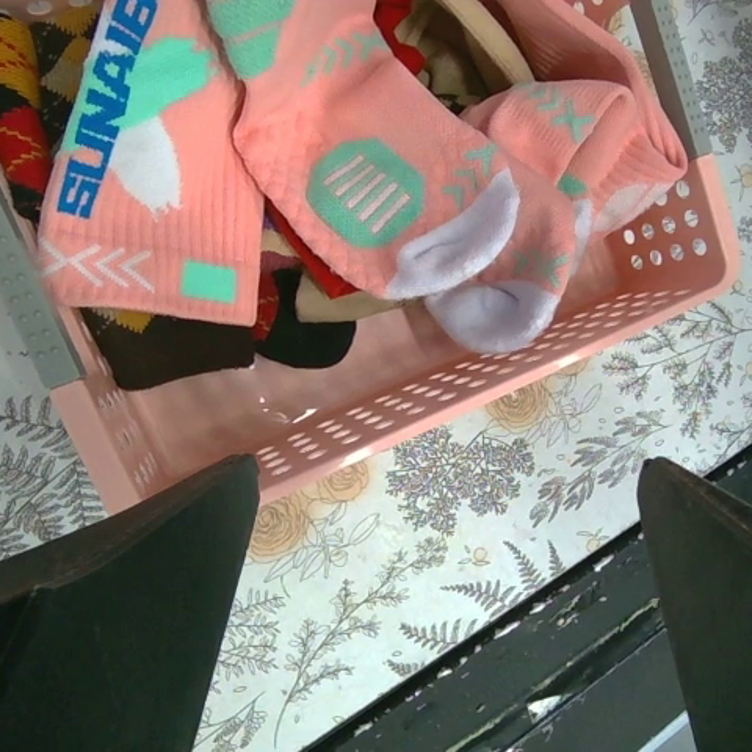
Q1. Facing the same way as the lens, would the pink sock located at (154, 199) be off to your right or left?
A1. left

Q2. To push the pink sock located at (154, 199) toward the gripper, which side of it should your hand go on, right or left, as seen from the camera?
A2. left

